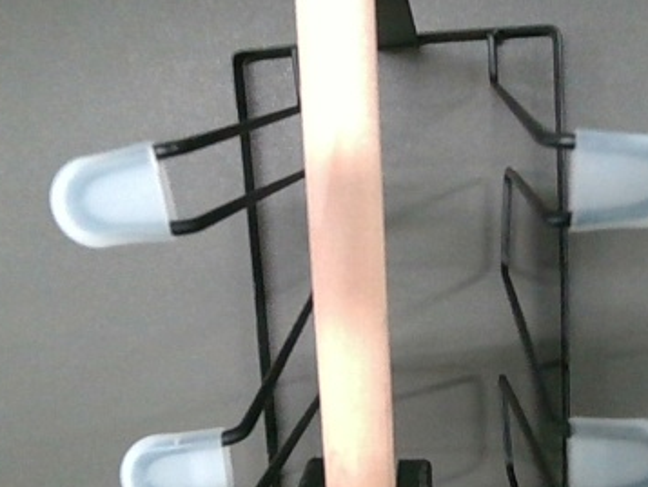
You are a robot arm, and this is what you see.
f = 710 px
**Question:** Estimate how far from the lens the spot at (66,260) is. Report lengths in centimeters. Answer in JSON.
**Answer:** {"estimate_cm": 31.7}

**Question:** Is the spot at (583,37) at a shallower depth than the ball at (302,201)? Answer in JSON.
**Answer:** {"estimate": null}

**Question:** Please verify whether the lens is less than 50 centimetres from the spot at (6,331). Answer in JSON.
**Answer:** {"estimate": true}

